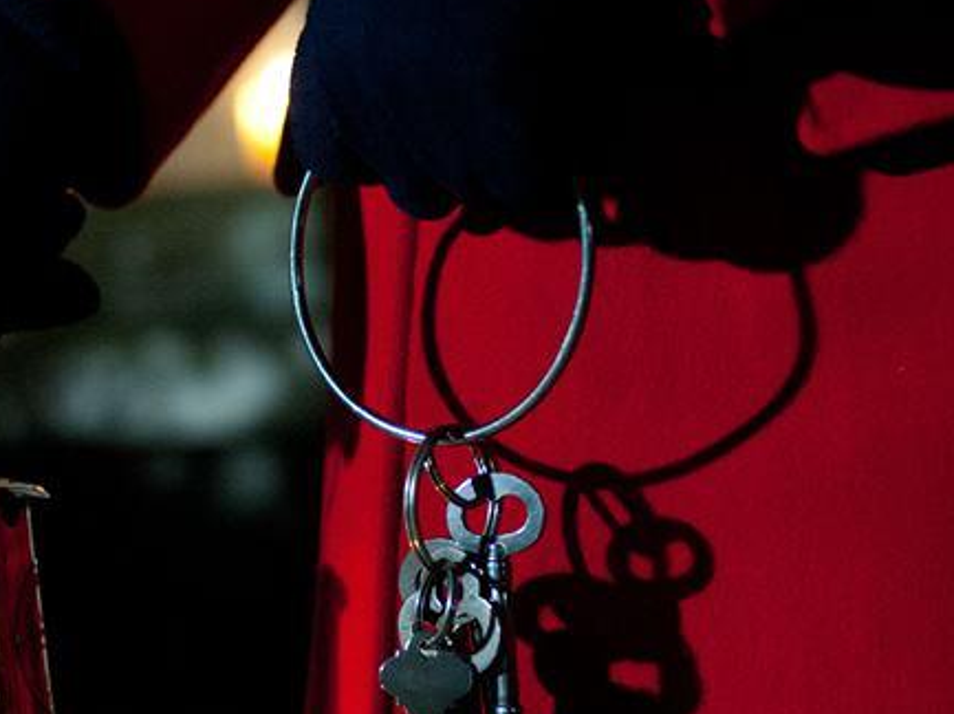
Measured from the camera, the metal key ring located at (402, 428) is 947 mm away.
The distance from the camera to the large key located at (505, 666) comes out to 917 mm.
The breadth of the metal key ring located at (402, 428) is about 89 mm.
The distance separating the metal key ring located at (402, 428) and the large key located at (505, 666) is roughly 84 mm.
